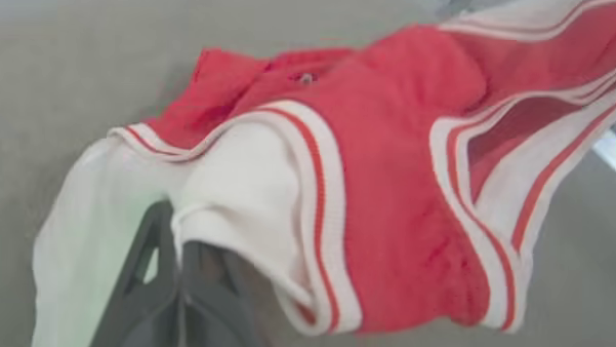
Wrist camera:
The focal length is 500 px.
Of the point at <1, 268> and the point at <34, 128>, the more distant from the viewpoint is the point at <34, 128>.
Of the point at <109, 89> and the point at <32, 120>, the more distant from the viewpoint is the point at <109, 89>.
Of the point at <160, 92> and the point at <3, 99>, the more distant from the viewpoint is the point at <160, 92>.
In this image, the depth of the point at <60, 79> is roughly 26.7 centimetres.
